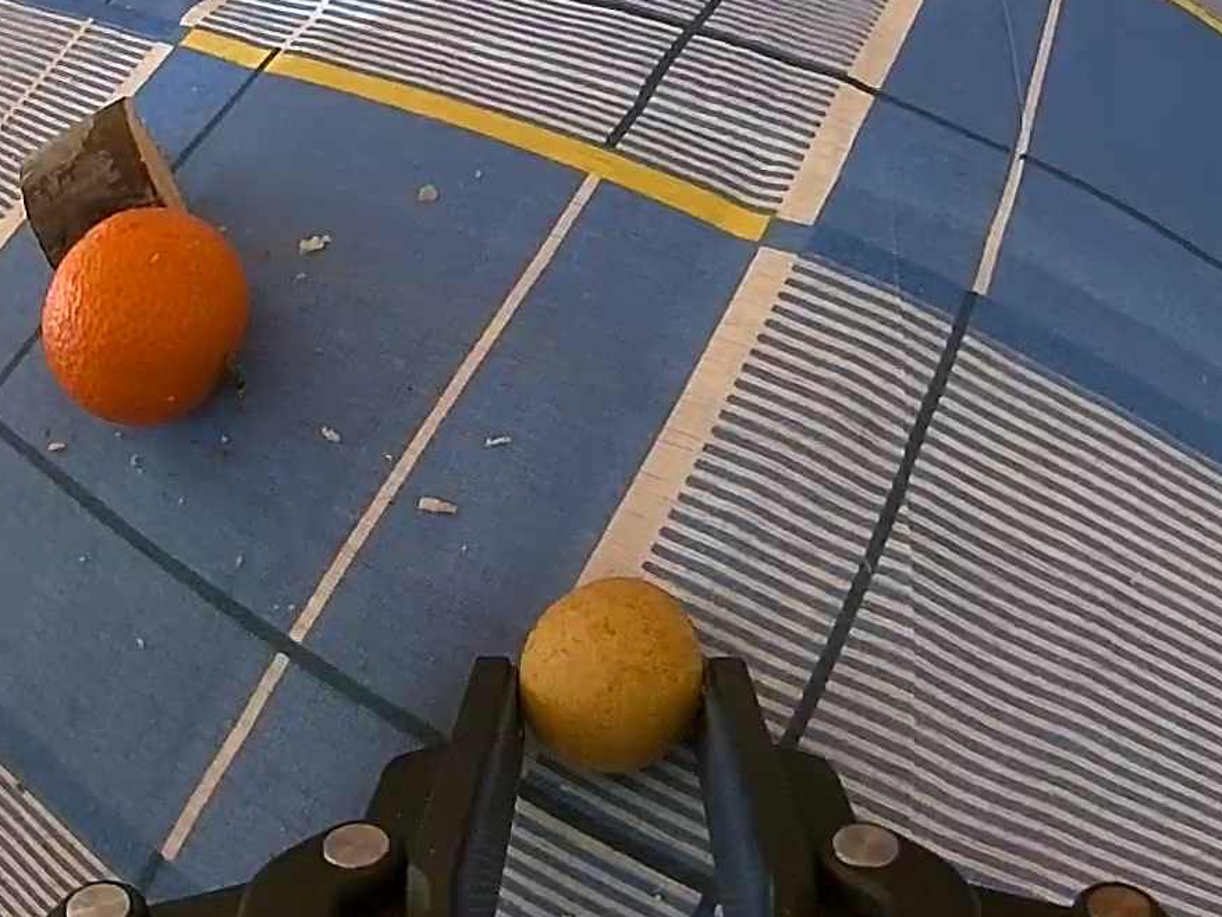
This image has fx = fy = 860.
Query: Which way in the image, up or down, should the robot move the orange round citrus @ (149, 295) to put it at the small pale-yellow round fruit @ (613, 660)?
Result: down
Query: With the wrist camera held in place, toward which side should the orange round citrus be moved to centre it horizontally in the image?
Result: right
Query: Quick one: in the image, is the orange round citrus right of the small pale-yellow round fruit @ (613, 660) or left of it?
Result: left
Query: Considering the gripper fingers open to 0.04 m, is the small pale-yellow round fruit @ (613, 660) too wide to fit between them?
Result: nope
